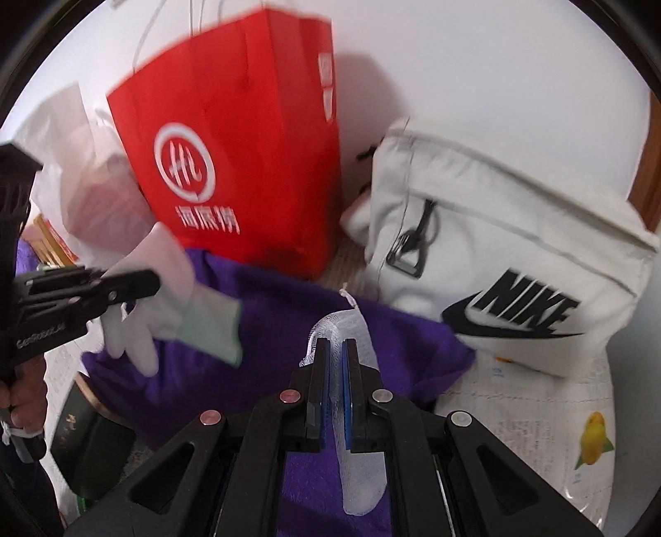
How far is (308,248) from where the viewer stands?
0.243 m

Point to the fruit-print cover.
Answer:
(537, 413)

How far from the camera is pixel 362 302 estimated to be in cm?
22.8

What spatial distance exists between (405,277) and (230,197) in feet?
0.555

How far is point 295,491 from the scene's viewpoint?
0.144 meters

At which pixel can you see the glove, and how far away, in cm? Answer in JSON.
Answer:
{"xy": [165, 298], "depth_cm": 16.1}

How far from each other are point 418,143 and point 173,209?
26.6 cm

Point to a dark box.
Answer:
(87,446)

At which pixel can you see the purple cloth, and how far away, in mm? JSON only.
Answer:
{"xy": [248, 372], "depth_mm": 216}

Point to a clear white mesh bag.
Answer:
(357, 475)

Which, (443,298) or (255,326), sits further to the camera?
(255,326)

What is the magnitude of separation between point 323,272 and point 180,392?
0.680 ft

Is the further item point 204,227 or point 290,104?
point 204,227

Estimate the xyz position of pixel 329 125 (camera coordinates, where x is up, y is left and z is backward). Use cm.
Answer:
(15.2, 0.6, -21.5)

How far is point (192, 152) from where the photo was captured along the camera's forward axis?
6.96 inches

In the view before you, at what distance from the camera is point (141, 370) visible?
0.134 m

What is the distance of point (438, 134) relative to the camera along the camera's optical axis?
15.8 cm

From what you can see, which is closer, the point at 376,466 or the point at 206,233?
the point at 376,466

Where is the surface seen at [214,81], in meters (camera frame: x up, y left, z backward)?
(0.145, 0.088, -0.126)

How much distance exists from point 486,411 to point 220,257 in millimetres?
323

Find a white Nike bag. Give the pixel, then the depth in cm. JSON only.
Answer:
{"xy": [496, 269], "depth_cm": 16.2}

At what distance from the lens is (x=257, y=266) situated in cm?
27.0

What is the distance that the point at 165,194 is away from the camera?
22.9 cm
